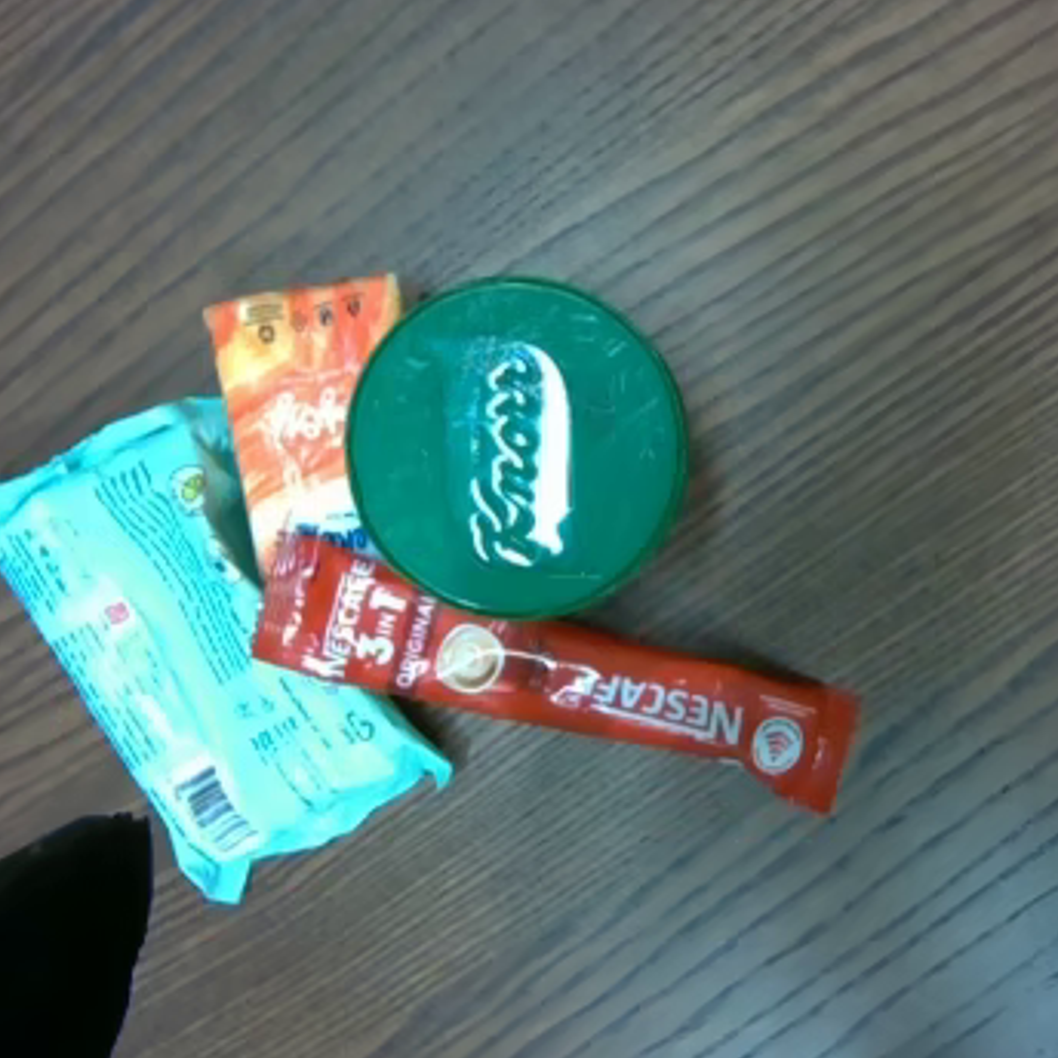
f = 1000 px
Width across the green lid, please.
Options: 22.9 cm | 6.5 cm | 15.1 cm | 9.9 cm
6.5 cm
